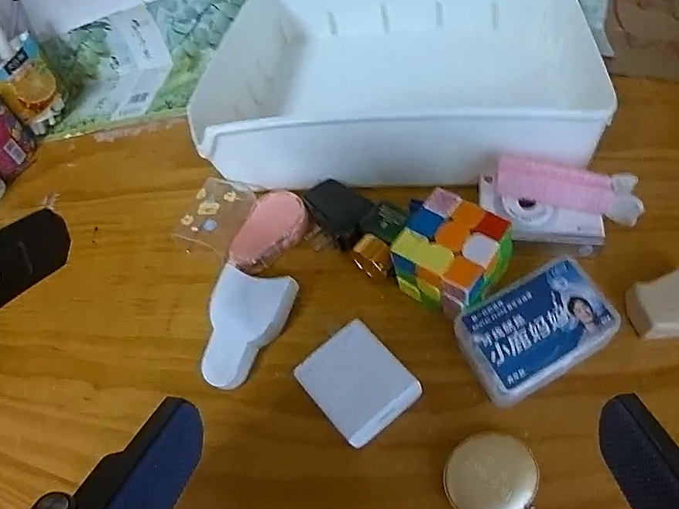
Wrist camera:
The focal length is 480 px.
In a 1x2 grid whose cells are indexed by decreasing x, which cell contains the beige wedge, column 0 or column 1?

column 0

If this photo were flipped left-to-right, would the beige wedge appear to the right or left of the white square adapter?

left

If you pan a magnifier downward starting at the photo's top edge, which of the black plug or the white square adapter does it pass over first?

the black plug

